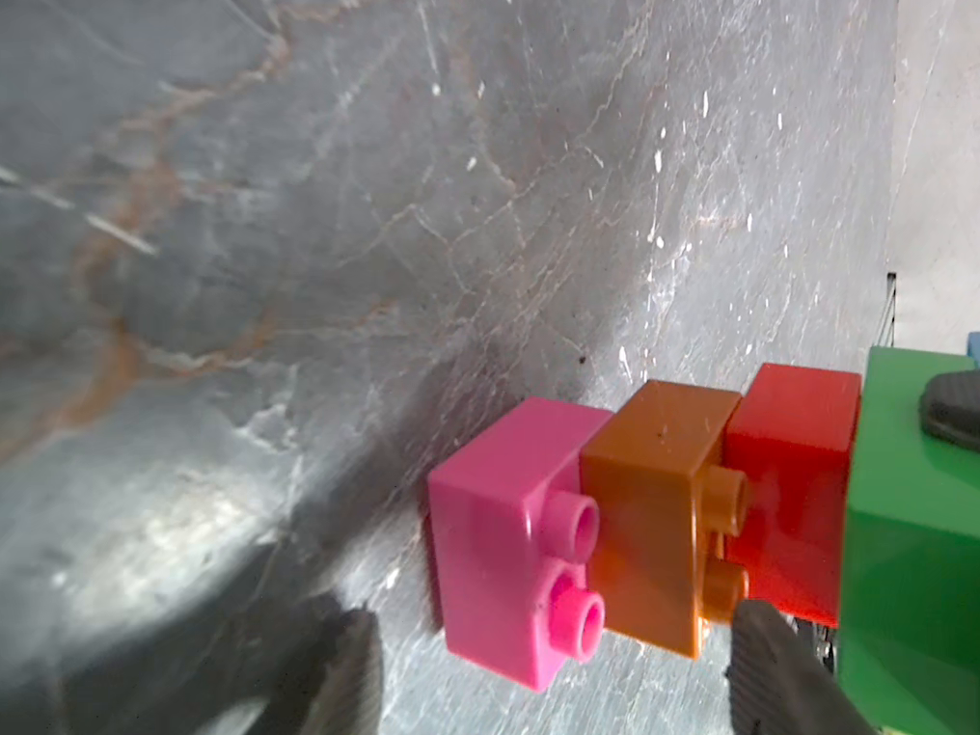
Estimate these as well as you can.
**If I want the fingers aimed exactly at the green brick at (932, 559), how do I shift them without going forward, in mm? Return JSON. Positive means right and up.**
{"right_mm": 46, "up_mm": 25}

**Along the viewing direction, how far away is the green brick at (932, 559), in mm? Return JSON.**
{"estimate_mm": 78}

